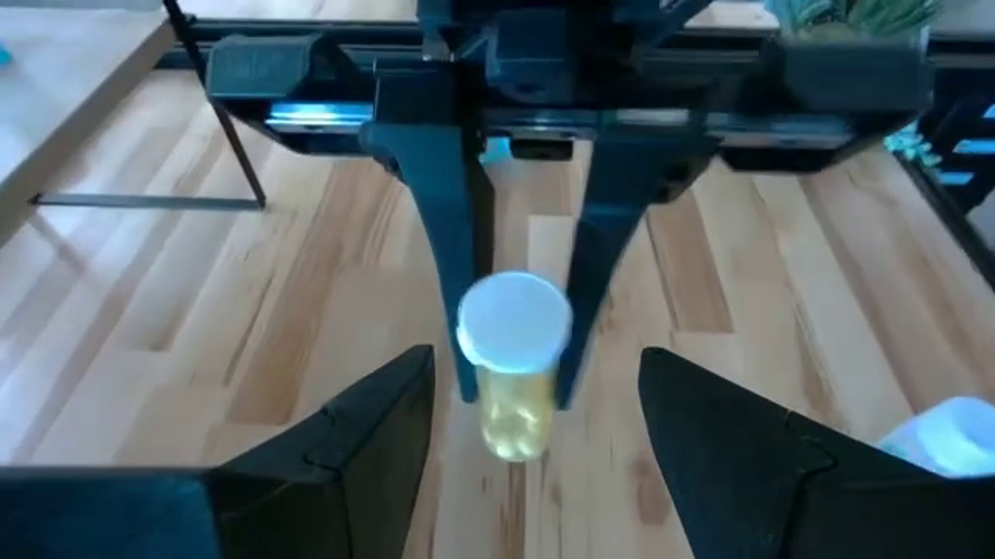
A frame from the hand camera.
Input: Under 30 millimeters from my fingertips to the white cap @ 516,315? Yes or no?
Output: yes
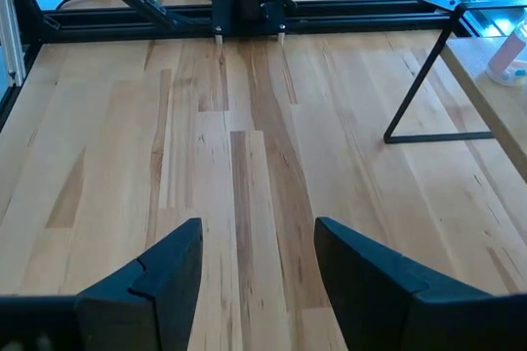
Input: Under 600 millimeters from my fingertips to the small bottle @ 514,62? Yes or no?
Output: yes
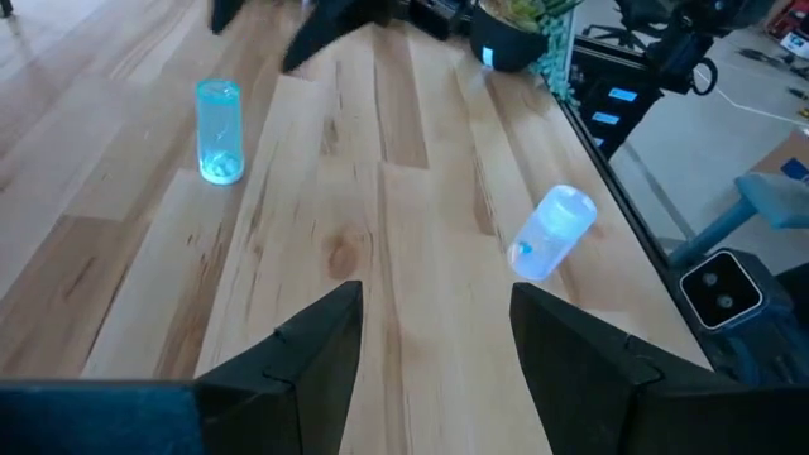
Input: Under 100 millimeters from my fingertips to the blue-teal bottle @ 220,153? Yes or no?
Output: no
